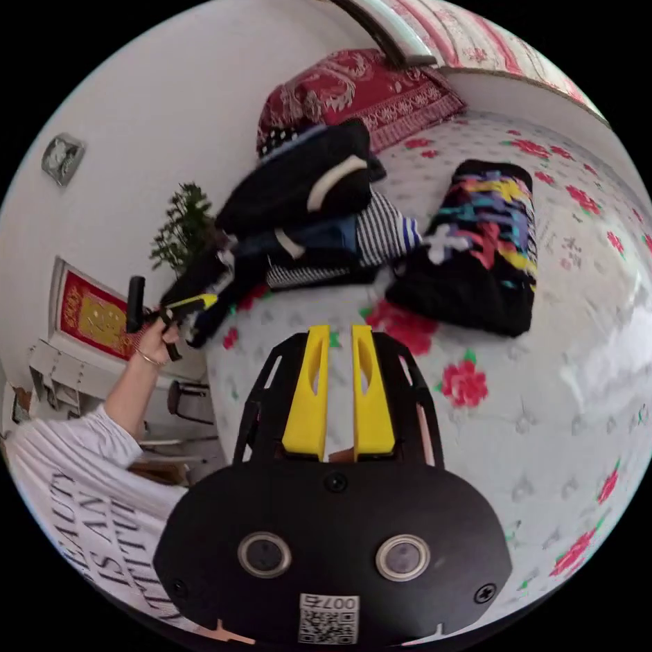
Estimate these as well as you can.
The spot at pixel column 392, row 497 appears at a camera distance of 4 cm.
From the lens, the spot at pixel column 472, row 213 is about 23 cm away.
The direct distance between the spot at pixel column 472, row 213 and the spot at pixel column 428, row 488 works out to 37 cm.
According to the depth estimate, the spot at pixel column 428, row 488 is 4 cm from the camera.
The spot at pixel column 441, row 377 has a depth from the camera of 23 cm.
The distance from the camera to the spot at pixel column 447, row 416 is 21 cm.
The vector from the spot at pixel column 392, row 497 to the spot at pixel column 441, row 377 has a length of 24 cm.
